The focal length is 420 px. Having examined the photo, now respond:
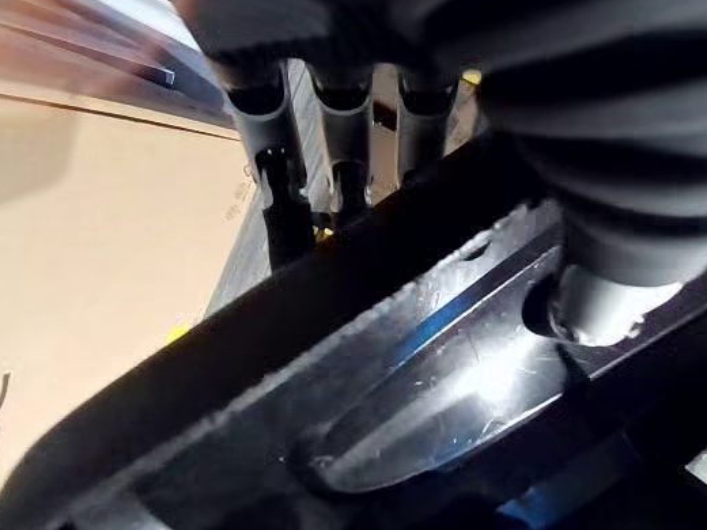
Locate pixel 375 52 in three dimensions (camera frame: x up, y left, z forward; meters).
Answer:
(0.040, -0.004, 0.082)

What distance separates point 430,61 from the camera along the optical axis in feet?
0.278

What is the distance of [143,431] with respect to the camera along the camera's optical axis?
0.311 feet

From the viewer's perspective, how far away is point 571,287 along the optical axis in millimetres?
98

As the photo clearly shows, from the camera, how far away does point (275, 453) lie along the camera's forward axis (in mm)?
152

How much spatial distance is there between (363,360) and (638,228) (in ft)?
0.265

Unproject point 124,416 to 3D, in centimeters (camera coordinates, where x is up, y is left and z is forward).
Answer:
(-3.5, 5.3, 10.0)

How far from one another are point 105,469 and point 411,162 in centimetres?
12.9

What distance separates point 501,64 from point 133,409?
103 millimetres

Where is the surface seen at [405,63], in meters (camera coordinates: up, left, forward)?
(0.039, -0.010, 0.086)

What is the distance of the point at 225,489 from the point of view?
15.1 centimetres

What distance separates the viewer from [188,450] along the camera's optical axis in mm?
95

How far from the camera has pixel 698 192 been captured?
0.059m

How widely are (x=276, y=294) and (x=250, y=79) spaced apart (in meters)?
0.053

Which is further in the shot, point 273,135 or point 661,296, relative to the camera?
point 273,135

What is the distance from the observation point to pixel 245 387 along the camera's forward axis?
94 mm

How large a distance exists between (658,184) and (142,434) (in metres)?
0.109

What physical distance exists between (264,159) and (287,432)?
0.089 metres

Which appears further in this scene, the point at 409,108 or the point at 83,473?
the point at 409,108

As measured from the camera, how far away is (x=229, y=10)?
0.277ft

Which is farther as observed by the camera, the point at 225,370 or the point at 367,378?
the point at 367,378
